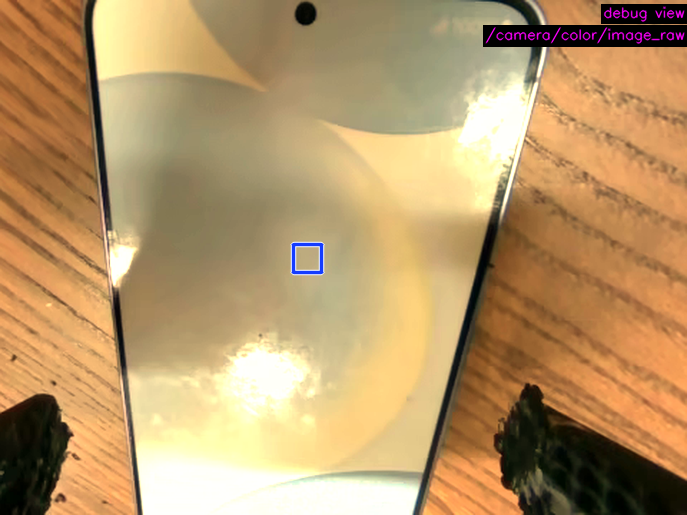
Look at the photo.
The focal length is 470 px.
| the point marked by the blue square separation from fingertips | 3.4 centimeters |
